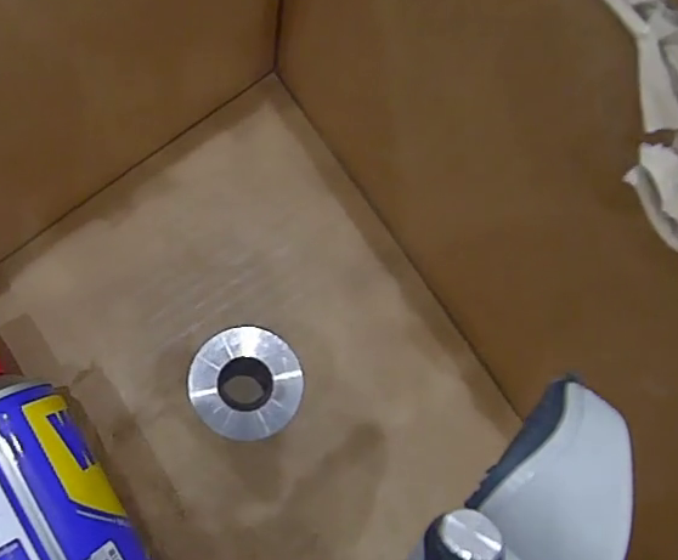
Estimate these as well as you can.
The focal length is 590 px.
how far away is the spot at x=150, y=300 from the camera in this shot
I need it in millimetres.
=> about 236 mm
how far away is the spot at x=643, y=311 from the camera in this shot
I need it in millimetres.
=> about 150 mm
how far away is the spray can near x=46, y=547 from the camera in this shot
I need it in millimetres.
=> about 156 mm
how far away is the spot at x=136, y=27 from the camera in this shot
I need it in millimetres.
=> about 168 mm
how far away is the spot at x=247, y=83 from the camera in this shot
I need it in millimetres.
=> about 251 mm
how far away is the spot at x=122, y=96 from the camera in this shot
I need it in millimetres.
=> about 193 mm
